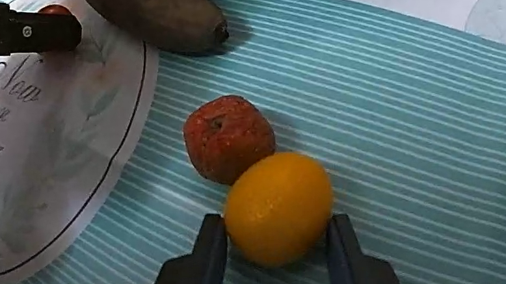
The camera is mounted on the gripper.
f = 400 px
Input: Distance of the small orange citrus at (x=277, y=208) relative to the wrinkled red fruit at (x=228, y=140)?
Output: approximately 30 mm
Input: Width of the small orange citrus please.
Output: approximately 35 mm
Input: camera to the small orange citrus distance pls
Output: approximately 108 mm
Input: What is the distance between the camera and the wrinkled red fruit?
Output: approximately 126 mm
